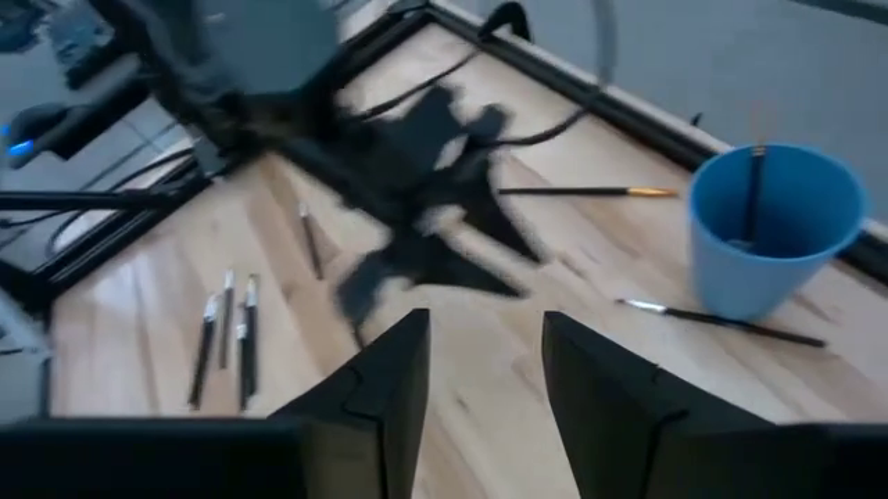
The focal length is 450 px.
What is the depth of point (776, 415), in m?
0.306
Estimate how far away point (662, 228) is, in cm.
40.6
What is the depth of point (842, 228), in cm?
25.2
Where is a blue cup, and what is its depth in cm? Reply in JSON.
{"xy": [747, 277], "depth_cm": 27.2}
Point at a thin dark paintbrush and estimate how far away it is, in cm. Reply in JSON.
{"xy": [691, 316], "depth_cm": 35.6}
